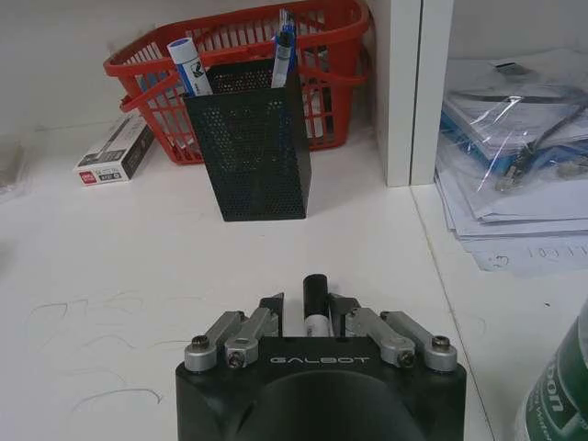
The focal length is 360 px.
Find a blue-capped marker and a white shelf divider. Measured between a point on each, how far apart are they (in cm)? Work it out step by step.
Blue-capped marker: pixel (188, 67), depth ≈ 23.2 cm
White shelf divider: pixel (409, 87), depth ≈ 25.7 cm
Difference in the image plane ≈ 15.1 cm
Depth difference = 25.7 - 23.2 = 2.5 cm
Straight-line distance = sqrt(difference in the image plane^2 + depth difference^2) = sqrt(15.1^2 + 2.5^2) = 15.3 cm
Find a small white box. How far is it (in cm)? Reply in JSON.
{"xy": [116, 148], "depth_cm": 41.2}
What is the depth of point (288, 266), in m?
0.26
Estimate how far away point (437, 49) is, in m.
0.24
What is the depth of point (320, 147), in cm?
37.8
